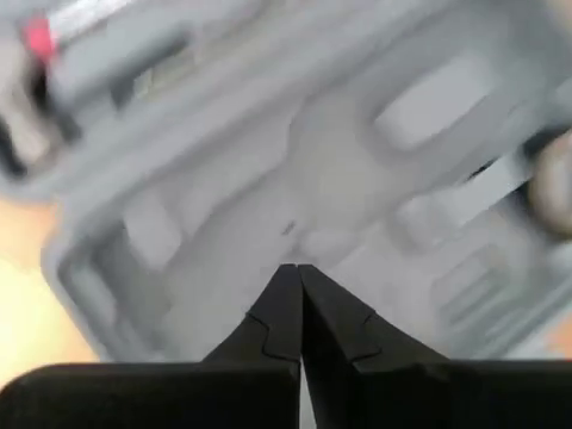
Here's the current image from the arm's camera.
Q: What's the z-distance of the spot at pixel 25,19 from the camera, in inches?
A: 5.0in
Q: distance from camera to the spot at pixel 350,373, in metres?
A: 0.061m
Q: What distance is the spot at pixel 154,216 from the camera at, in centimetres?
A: 13.8cm
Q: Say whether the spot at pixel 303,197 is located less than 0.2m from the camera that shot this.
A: yes
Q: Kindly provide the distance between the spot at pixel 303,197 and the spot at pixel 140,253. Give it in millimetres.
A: 64mm
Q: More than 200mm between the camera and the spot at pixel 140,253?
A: no
